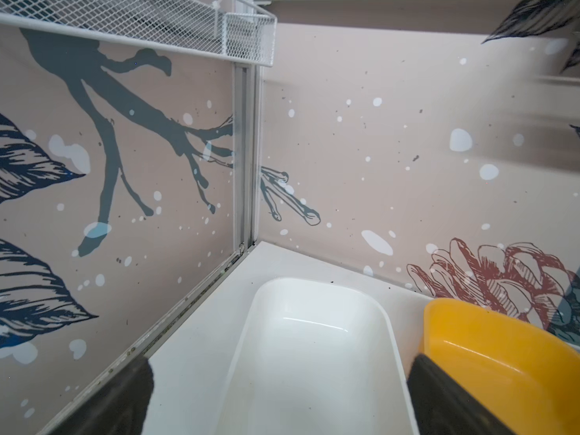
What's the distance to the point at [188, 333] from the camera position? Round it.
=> 0.35 metres, roughly.
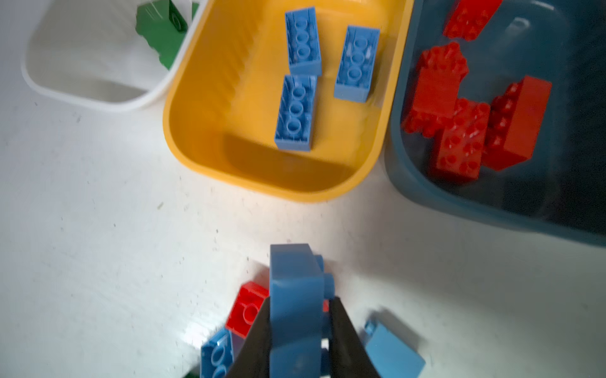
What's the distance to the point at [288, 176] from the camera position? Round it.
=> 0.20 metres, roughly.
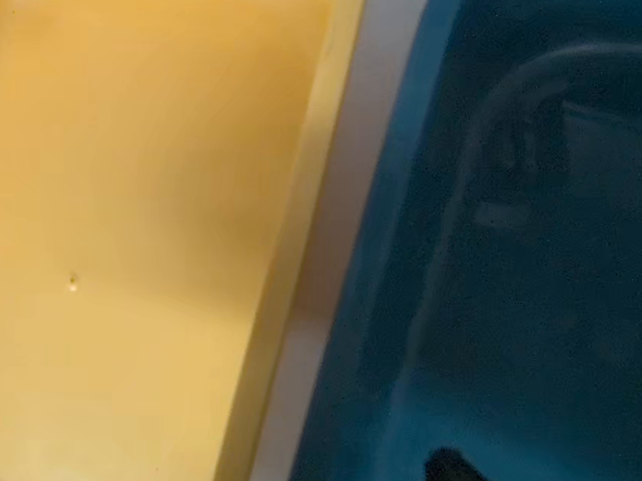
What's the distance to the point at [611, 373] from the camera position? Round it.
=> 0.15 metres, roughly.
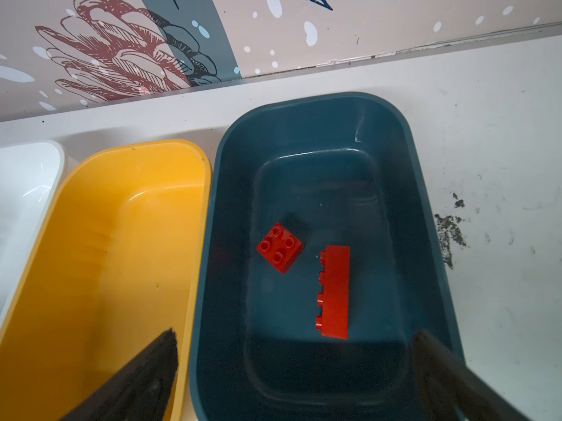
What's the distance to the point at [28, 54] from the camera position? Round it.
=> 0.37 metres, roughly.
